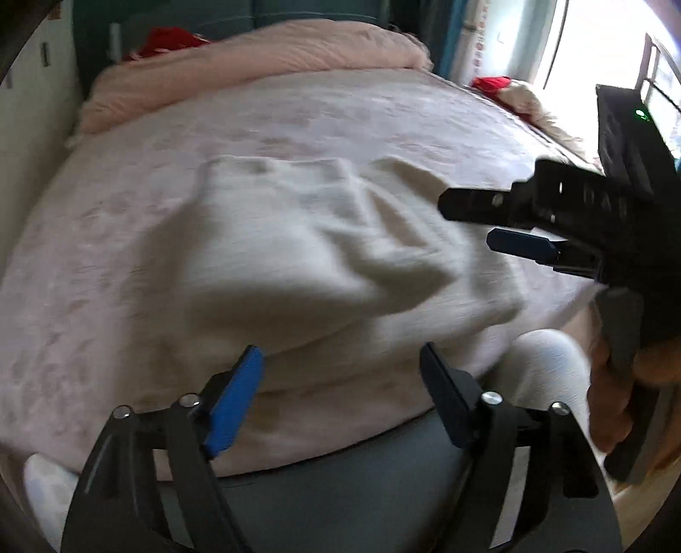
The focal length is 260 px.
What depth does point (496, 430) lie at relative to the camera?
0.052 metres

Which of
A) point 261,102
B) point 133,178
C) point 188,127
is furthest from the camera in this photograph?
point 261,102

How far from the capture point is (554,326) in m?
0.241

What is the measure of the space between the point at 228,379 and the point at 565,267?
8.78 inches

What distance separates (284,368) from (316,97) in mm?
697

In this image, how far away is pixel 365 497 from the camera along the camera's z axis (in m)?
0.162

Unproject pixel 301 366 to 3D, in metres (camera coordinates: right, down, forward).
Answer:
(-0.028, 0.065, 0.184)

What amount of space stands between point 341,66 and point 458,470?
1329 millimetres

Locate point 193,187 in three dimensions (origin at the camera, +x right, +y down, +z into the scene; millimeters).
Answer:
(-219, -136, 336)

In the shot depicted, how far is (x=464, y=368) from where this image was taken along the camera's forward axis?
21.9cm

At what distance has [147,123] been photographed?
21.12 inches

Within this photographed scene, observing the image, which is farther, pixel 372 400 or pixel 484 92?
pixel 484 92

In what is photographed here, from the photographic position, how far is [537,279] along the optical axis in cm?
27.6

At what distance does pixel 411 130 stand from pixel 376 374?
51.5 centimetres

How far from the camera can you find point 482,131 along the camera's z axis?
0.575 meters

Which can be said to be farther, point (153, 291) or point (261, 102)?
point (261, 102)

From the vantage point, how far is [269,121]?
48.3 centimetres
